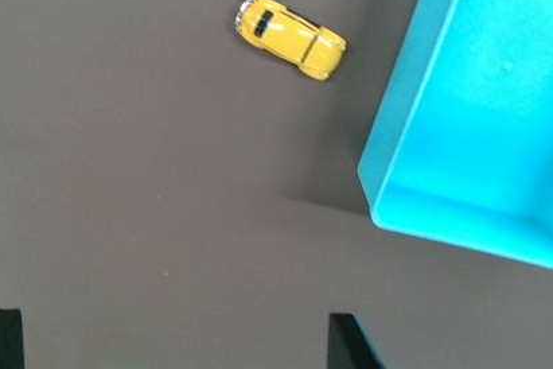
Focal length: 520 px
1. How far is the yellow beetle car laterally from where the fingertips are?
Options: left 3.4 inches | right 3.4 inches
right 3.4 inches
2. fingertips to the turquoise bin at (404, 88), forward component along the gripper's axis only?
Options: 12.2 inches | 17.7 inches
12.2 inches
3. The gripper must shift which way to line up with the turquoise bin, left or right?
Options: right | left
right
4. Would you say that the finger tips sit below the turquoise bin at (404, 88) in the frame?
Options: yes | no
yes
